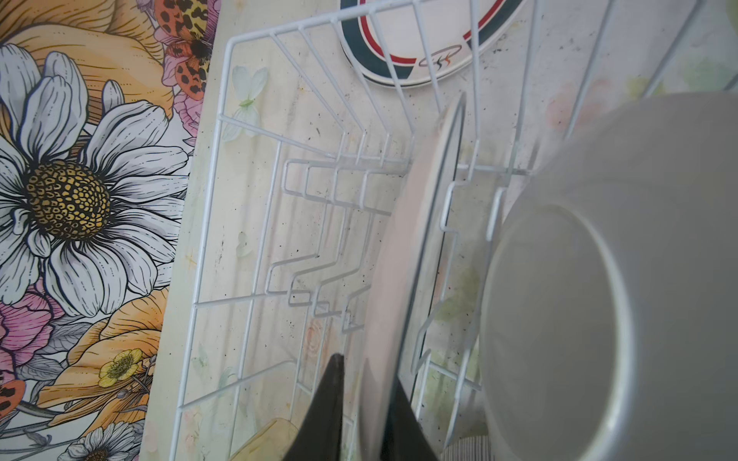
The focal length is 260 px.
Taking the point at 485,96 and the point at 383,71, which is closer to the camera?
the point at 485,96

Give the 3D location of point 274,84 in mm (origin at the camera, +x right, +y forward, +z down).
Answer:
(-111, 338, -168)

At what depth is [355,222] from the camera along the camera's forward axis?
270mm

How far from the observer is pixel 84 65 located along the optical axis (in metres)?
0.327

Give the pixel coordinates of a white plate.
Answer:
(415, 247)

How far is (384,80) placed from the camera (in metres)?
0.239

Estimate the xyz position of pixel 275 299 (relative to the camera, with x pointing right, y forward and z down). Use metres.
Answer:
(-0.105, 0.325, 0.090)

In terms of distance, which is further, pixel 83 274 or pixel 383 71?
pixel 83 274

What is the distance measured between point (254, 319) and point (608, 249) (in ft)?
1.179

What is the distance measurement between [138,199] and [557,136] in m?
0.543

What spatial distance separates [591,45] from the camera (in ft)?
0.584

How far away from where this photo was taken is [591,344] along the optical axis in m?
0.078

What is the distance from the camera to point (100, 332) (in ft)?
1.370

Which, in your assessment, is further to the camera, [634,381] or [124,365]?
[124,365]

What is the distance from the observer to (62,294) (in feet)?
1.207

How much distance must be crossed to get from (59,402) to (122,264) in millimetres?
215

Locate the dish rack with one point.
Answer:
(223, 160)

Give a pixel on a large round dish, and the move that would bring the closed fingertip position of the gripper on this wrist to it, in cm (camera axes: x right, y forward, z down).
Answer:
[599, 279], offset (7.4, -1.5, -3.4)

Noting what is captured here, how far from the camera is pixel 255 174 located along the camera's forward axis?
35.2cm

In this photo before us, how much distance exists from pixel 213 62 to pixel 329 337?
16.83 inches
